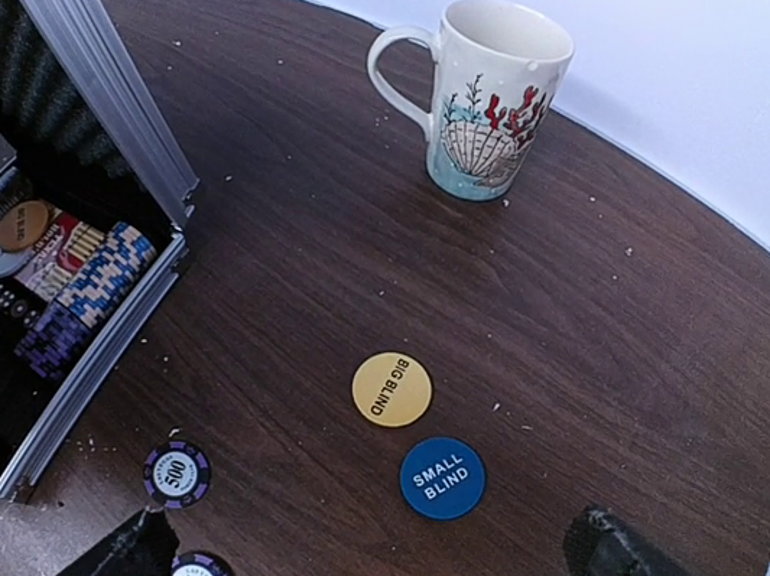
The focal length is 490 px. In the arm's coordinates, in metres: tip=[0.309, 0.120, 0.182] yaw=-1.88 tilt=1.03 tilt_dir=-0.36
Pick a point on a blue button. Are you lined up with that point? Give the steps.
Blue button: pixel (444, 478)
Going straight down, the gripper lands at: (344, 567)
Gap right in the picture ≈ 0.055 m
Gap up in the picture ≈ 0.050 m
Picture right, in the arm's axes = (cos(yaw), sin(yaw)) = (cos(-1.88), sin(-1.88)) = (-0.304, -0.953)
Picture up, in the arm's axes = (-sin(yaw), cos(yaw)) = (0.953, -0.304)
Move = gap right × picture right + gap up × picture up = 0.055 × (-0.304, -0.953) + 0.050 × (0.953, -0.304) = (0.031, -0.068) m
New position = tip + move = (0.309, 0.120) + (0.031, -0.068) = (0.340, 0.052) m
Distance to move = √(0.031² + (-0.068)²) = 0.075 m
Lined up (within 0.02 m)? 0.075 ≥ 0.02, so no
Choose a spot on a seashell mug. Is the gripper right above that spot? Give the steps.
Seashell mug: pixel (502, 57)
Going straight down, the gripper lands at: (344, 567)
Gap right in the picture ≈ 0.086 m
Gap up in the picture ≈ 0.253 m
Picture right, in the arm's axes = (cos(yaw), sin(yaw)) = (cos(-1.88), sin(-1.88)) = (-0.304, -0.953)
Picture up, in the arm's axes = (-sin(yaw), cos(yaw)) = (0.953, -0.304)
Move = gap right × picture right + gap up × picture up = 0.086 × (-0.304, -0.953) + 0.253 × (0.953, -0.304) = (0.215, -0.159) m
New position = tip + move = (0.309, 0.120) + (0.215, -0.159) = (0.524, -0.039) m
Distance to move = √(0.215² + (-0.159)²) = 0.267 m
Lined up (within 0.02 m)? 0.267 ≥ 0.02, so no
